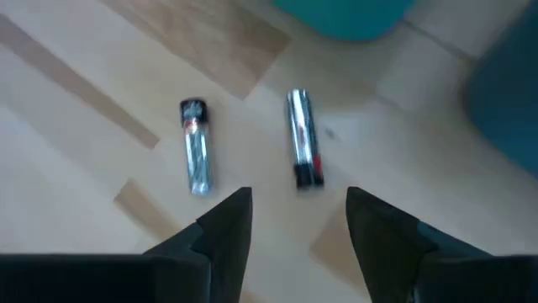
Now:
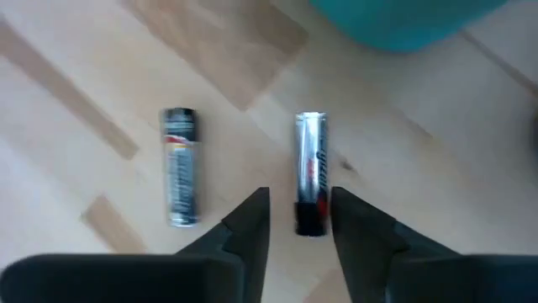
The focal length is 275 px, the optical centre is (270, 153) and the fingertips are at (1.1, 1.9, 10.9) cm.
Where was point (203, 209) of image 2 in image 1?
[217, 180]
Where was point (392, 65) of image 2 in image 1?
[359, 53]
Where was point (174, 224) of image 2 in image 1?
[194, 192]
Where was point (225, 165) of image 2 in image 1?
[233, 143]
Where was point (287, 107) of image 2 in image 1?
[279, 94]
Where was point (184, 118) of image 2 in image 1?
[195, 105]
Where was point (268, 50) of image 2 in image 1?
[258, 52]
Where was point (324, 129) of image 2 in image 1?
[309, 103]
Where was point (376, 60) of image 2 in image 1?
[345, 51]
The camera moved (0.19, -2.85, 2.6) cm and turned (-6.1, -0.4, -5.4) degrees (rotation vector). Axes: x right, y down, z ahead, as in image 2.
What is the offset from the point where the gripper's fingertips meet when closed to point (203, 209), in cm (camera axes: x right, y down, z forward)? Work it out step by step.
Match in image 1: (217, 180)
Lens distortion: small
Without the rotation = (217, 180) rotated by (6.1, 0.4, 5.4) degrees = (218, 146)
Parallax in y = 146 - 209 = -63 px
Pixels from centre = 146 - 153 = -7 px
Depth = (focal length * move down - pixels from centre * move ahead) / parallax = (275 * (-2.85) - (-7) * 2.6) / (-63) = (-783.75 - (-18.2)) / (-63) = -765.55 / (-63) = 12.2 cm
Right of the camera = (x - centre x) * depth / focal length = (203 - 270) * 12.2 / 275 = -3.0 cm
Down from the camera = (y - centre y) * depth / focal length = (209 - 153) * 12.2 / 275 = 2.5 cm
Offset = (right, down, depth) - fingertips = (-3.0, 2.5, 12.2) - (1.1, 1.9, 10.9) = (-4.1, 0.6, 1.3) cm
Is that point where the fingertips would close? maybe
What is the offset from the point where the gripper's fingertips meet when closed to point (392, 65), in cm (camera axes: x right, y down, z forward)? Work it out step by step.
Match in image 1: (359, 53)
Lens distortion: small
Without the rotation = (359, 53) rotated by (6.1, 0.4, 5.4) degrees = (376, 28)
Parallax in y = 28 - 65 = -37 px
Pixels from centre = 28 - 153 = -125 px
Depth = (focal length * move down - pixels from centre * move ahead) / parallax = (275 * (-2.85) - (-125) * 2.6) / (-37) = (-783.75 - (-325)) / (-37) = -458.75 / (-37) = 12.4 cm
Right of the camera = (x - centre x) * depth / focal length = (392 - 270) * 12.4 / 275 = 5.5 cm
Down from the camera = (y - centre y) * depth / focal length = (65 - 153) * 12.4 / 275 = -4.0 cm
Offset = (right, down, depth) - fingertips = (5.5, -4.0, 12.4) - (1.1, 1.9, 10.9) = (4.4, -5.9, 1.5) cm
Is that point where the fingertips would close? no
